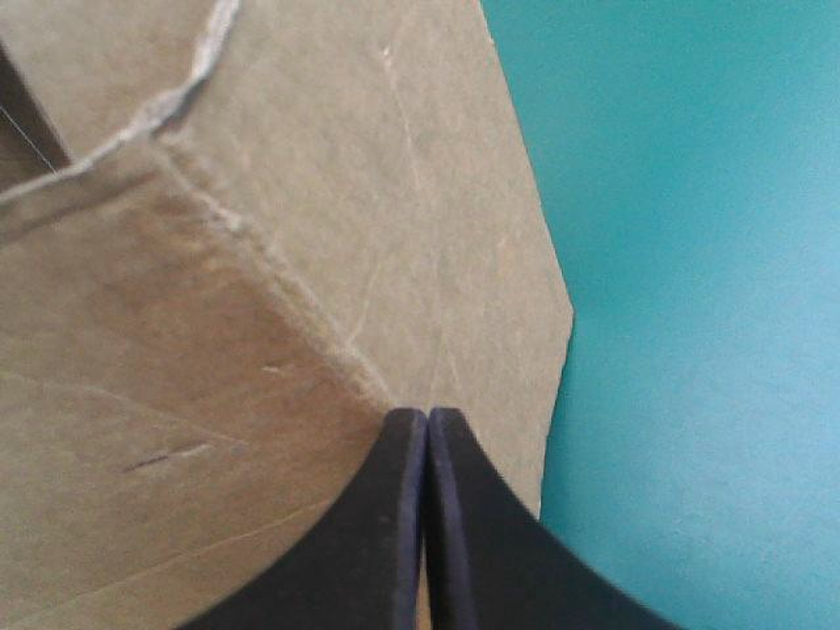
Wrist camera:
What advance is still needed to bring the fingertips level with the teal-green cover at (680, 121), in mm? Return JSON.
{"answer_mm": 168}
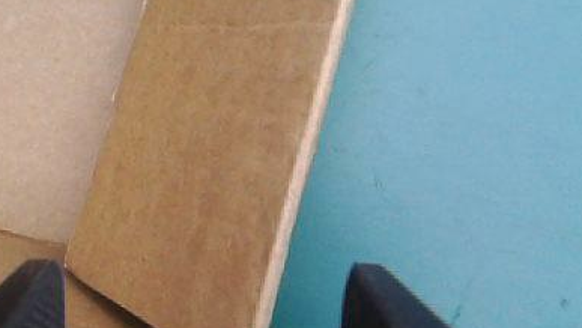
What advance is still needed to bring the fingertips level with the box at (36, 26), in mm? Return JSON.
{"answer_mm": 193}
